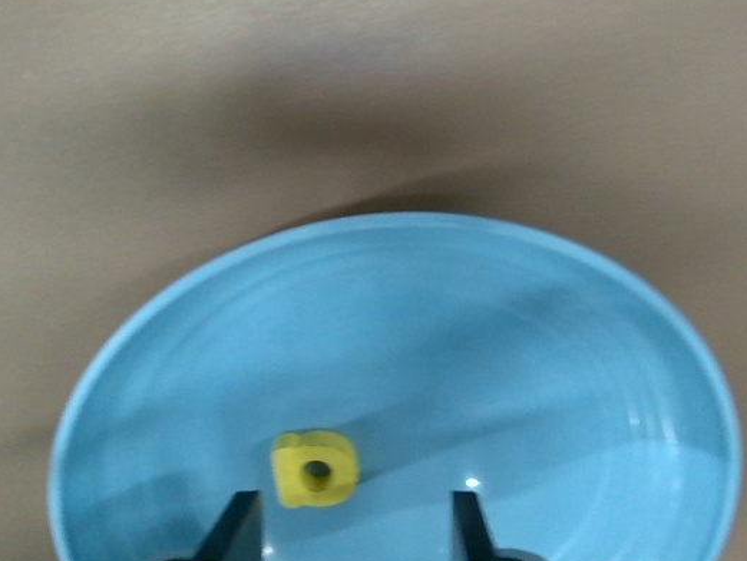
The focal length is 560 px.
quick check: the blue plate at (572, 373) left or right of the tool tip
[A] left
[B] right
[B] right

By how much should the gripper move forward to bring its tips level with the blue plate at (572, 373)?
5 millimetres

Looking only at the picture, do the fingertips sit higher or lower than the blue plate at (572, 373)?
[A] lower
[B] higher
[A] lower

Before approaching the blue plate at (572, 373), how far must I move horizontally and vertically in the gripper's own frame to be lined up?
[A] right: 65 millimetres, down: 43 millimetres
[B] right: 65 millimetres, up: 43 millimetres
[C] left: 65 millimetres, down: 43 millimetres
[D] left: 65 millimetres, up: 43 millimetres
[B] right: 65 millimetres, up: 43 millimetres

